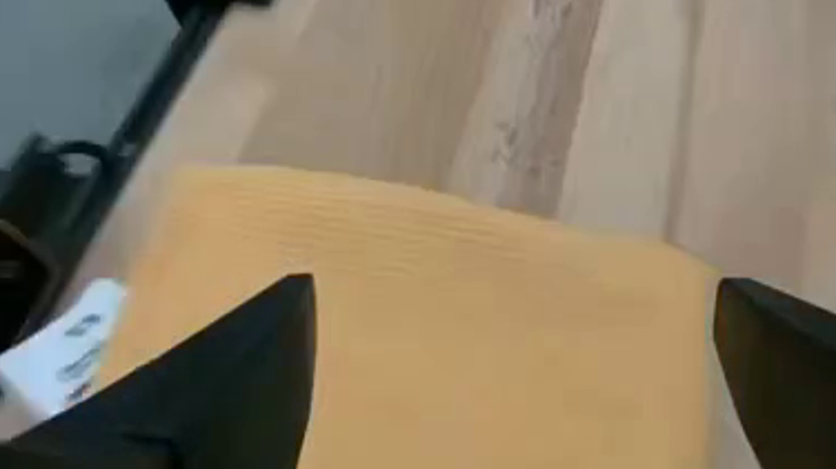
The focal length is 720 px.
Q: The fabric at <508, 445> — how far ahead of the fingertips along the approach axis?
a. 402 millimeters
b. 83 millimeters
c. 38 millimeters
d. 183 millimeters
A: b. 83 millimeters
